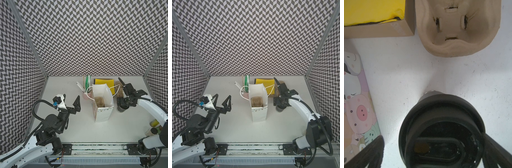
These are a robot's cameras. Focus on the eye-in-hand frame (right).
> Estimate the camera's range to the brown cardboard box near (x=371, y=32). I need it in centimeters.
About 17.1 cm
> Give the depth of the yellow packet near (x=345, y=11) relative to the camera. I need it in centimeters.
About 15.2 cm
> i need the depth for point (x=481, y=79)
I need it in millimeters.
About 194 mm
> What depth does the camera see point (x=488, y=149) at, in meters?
About 0.073 m
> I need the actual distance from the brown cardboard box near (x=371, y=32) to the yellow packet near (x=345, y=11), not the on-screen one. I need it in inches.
About 1.6 in
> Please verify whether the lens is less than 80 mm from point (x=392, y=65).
No
